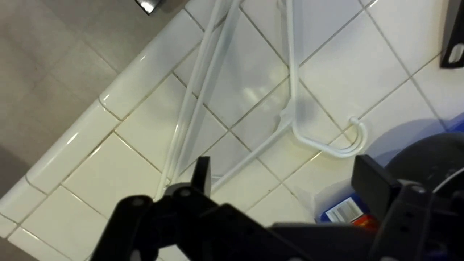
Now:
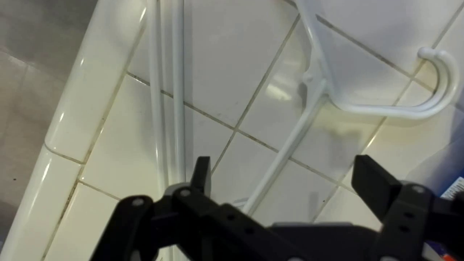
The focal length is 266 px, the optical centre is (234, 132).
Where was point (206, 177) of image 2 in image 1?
on the gripper
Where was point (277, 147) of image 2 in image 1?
[251, 148]
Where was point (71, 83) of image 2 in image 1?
[133, 67]
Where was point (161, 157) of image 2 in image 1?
[175, 133]
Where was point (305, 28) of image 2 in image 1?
[290, 84]
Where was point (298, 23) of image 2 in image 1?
[287, 79]
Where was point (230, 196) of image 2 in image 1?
[211, 171]
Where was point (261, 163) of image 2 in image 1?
[237, 156]
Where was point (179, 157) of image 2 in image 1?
[187, 136]
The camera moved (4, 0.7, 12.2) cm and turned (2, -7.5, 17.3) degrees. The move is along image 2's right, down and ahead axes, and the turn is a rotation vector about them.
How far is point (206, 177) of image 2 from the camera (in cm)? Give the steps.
Match in image 1: it moves with the camera, so can't triangulate
Depth by eye: about 13.2 cm
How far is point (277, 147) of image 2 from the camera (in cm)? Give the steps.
Match in image 1: (251, 148)
Lens distortion: small
Corrected for the turn = (251, 148) rotated by (-2, 7.5, -17.3) degrees = (292, 146)
Shift in x = 292 - 277 = 15 px
Pixels from centre = 292 - 234 = 58 px
Depth = (focal length * move right - pixels from centre * move ahead) / shift = (266 * 4 - 58 * 12.2) / 15 = (1064 - 707.6) / 15 = 356.4 / 15 = 23.8 cm
